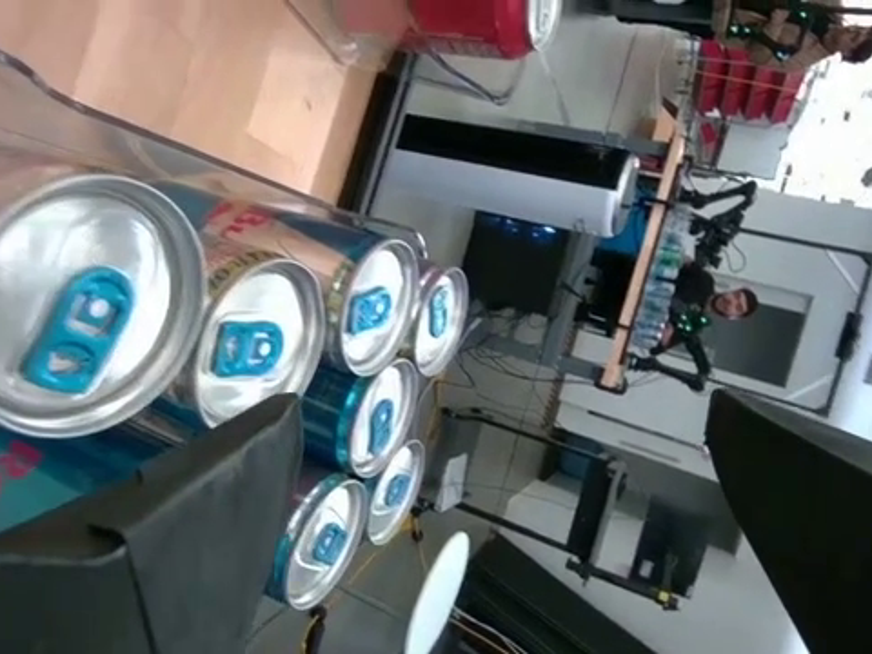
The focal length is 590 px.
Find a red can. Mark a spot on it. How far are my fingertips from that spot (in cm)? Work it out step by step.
Where the fingertips would meet: at (502, 425), depth: about 10.9 cm
Red can: at (475, 28), depth: about 31.3 cm
Ahead = object depth - fingertip depth = 31.3 - 10.9 = 20.4 cm
Right of the fingertips: about 0.5 cm
Down from the fingertips: about -17.6 cm
Total distance = sqrt(ahead^2 + right^2 + down^2) = sqrt(20.4^2 + 0.5^2 + (-17.6)^2) = 26.9 cm
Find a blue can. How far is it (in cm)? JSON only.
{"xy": [358, 407], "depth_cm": 22.9}
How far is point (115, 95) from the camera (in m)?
0.249
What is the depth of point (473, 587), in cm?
366.6
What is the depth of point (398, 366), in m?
0.251
